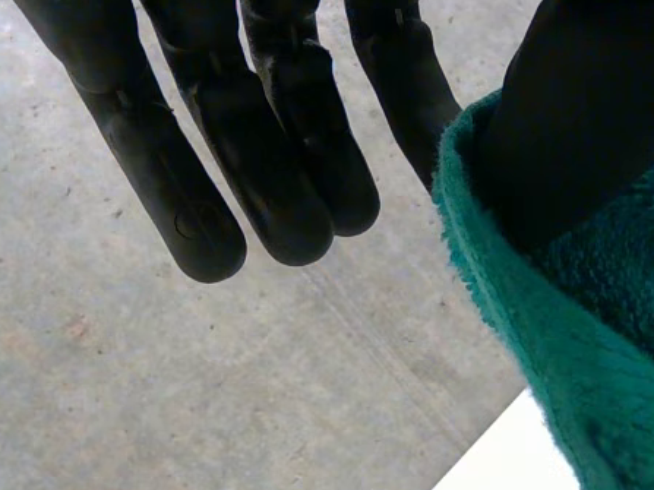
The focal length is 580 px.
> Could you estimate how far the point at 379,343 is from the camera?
Approx. 701 millimeters
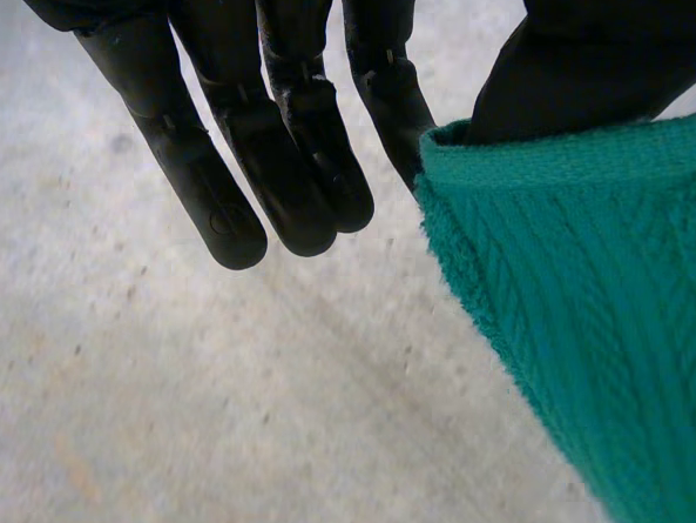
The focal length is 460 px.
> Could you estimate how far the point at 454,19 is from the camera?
Approx. 1051 millimeters
